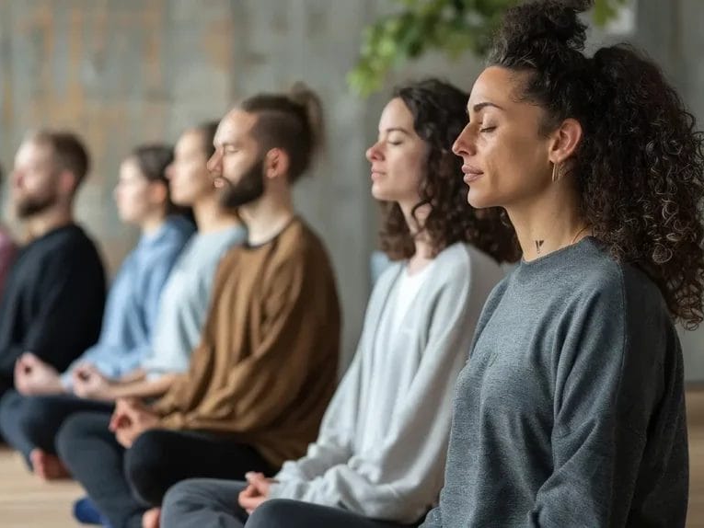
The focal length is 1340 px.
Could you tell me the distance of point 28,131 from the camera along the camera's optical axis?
6158 mm

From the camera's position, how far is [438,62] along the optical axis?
6.15m

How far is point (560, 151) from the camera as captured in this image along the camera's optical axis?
162cm

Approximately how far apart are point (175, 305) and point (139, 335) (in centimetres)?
62

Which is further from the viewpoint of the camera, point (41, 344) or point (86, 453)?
point (41, 344)

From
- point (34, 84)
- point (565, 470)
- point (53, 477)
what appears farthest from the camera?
point (34, 84)

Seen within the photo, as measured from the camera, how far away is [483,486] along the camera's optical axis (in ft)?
5.22

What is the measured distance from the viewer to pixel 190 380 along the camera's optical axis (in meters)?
2.87

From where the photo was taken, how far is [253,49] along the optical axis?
20.4ft

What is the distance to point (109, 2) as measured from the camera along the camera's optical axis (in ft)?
20.3

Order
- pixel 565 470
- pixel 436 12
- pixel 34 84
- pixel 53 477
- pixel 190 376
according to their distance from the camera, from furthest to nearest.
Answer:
pixel 34 84 > pixel 436 12 > pixel 53 477 > pixel 190 376 > pixel 565 470

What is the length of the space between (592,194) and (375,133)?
15.3 feet

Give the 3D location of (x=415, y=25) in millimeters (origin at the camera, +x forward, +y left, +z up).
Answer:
(4494, -212, 799)

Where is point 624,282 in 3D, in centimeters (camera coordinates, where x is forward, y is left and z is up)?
(153, -31, -2)

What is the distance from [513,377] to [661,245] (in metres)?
0.23

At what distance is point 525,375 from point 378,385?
0.74 m

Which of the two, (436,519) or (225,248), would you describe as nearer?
(436,519)

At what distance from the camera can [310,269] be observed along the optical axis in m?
2.71

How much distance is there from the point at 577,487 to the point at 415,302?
31.3 inches

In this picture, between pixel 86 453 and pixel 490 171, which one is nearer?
pixel 490 171

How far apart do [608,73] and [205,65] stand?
4737 millimetres

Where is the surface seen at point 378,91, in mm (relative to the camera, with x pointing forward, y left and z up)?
(6085, -121, 782)

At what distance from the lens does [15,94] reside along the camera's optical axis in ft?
20.2
